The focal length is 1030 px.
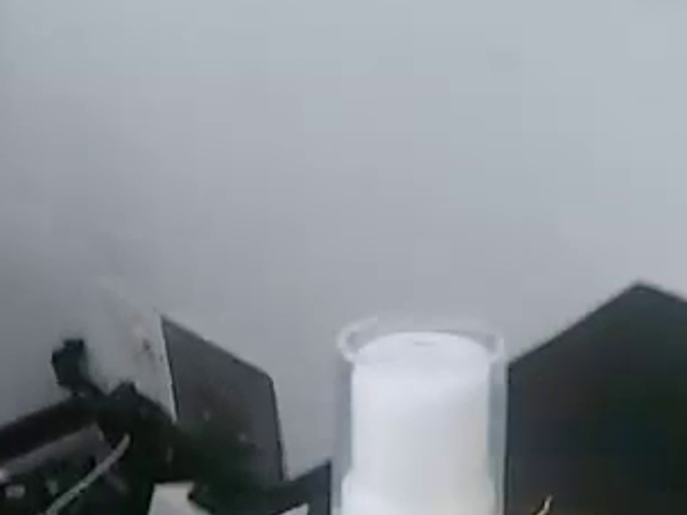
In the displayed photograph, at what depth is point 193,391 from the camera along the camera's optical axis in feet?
4.58

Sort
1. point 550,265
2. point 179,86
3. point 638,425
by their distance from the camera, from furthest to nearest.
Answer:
point 179,86, point 550,265, point 638,425

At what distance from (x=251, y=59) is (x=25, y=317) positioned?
863 mm

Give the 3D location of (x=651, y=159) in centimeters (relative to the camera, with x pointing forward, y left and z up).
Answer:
(71.7, -21.8, 7.0)

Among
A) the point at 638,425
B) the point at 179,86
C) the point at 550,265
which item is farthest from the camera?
the point at 179,86

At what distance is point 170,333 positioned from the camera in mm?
1382

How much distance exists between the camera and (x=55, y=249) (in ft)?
5.07

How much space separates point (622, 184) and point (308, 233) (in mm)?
399

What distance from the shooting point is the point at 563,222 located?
2.624 ft

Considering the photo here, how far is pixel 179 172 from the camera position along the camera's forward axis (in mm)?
1215

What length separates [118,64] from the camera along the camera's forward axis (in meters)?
1.22

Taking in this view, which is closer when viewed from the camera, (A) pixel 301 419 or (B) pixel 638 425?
(B) pixel 638 425

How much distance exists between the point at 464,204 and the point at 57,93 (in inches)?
27.14

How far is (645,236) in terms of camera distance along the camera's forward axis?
0.74 meters

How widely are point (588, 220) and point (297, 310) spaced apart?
0.44 metres

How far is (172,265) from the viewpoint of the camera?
4.286 feet

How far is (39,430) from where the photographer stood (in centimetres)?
161.9

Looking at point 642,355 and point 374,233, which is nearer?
point 642,355

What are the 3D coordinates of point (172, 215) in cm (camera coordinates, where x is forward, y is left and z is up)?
(126.1, 20.4, 4.9)

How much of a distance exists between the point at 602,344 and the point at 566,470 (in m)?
0.15

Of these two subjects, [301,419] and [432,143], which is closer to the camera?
[432,143]

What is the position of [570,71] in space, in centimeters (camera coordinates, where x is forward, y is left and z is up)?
(74.6, -16.5, 13.5)

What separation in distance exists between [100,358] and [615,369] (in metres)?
1.05
